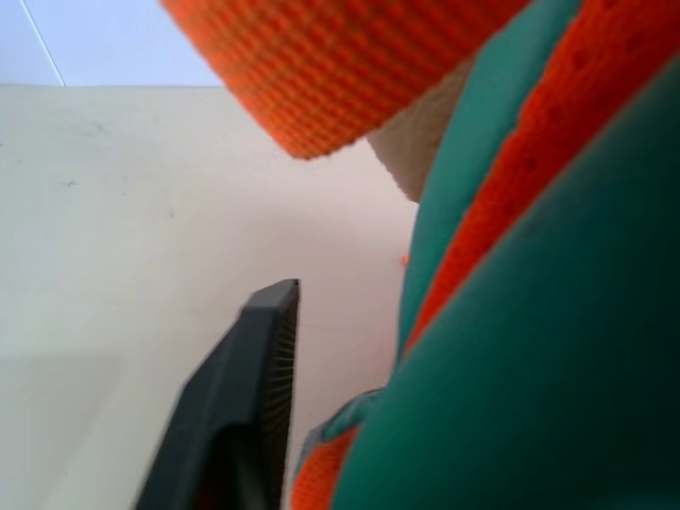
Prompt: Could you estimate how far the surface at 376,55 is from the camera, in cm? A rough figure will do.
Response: Roughly 4cm from the viewpoint.

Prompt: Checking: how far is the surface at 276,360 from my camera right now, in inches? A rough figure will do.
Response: It's about 3in away.

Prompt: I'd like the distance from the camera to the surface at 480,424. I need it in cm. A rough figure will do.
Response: 6cm or so.

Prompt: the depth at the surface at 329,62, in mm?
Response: The surface at 329,62 sits about 44mm away.

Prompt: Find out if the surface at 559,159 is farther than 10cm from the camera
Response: No.

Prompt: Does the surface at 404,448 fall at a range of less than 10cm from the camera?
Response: Yes.

